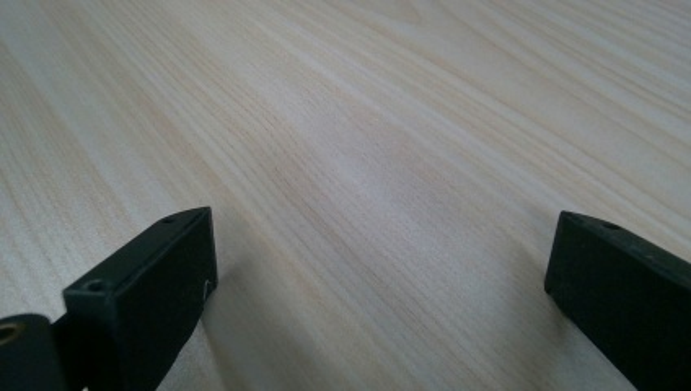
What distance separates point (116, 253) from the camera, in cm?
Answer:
about 6.1 centimetres
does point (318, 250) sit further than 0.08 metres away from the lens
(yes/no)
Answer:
yes
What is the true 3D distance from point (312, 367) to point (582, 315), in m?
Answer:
about 0.063 metres
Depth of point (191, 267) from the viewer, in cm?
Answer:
about 7.2 centimetres
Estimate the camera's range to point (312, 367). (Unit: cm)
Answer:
about 8.8 centimetres
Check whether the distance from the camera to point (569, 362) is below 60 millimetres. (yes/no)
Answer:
no
